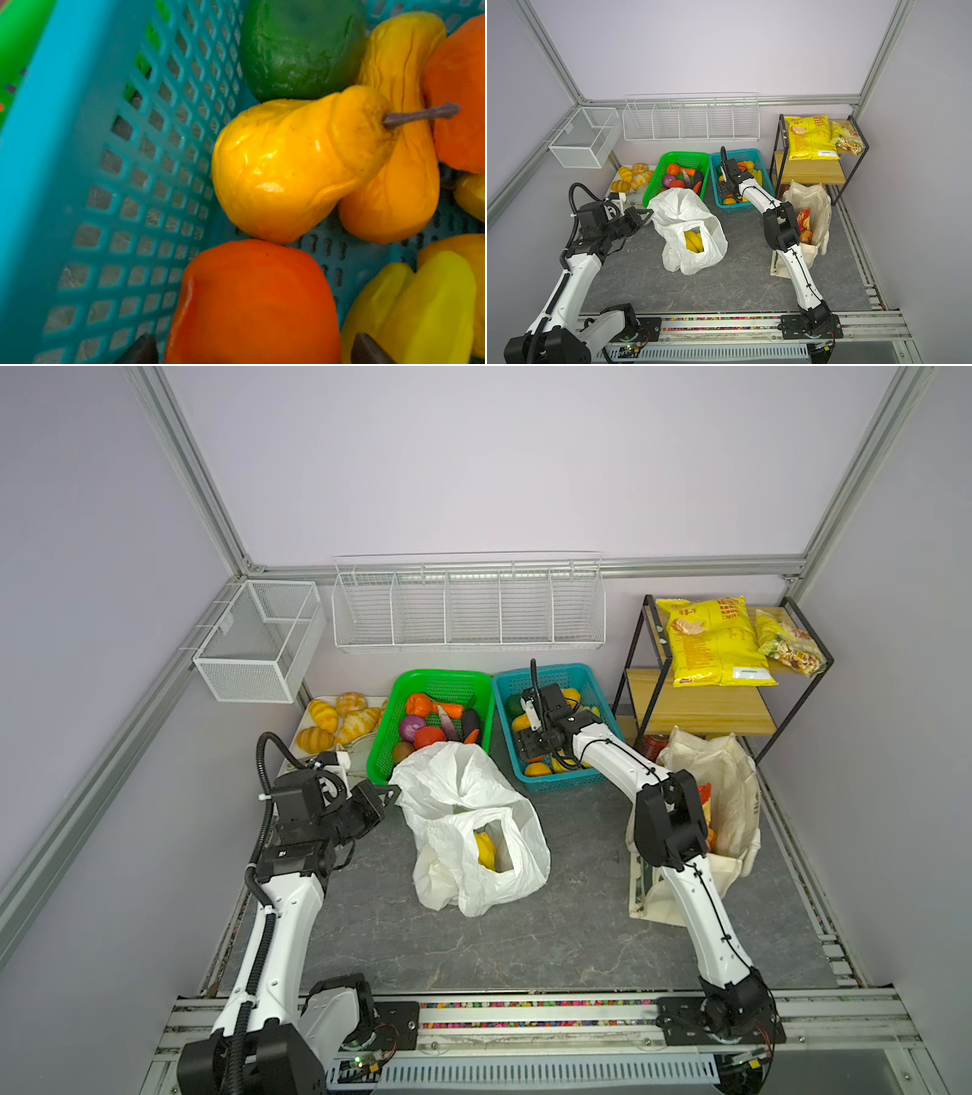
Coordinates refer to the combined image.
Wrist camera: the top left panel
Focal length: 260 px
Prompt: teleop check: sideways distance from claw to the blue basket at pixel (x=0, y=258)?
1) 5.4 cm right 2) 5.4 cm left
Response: 2

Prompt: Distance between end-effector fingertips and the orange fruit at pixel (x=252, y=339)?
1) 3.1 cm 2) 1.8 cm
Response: 2

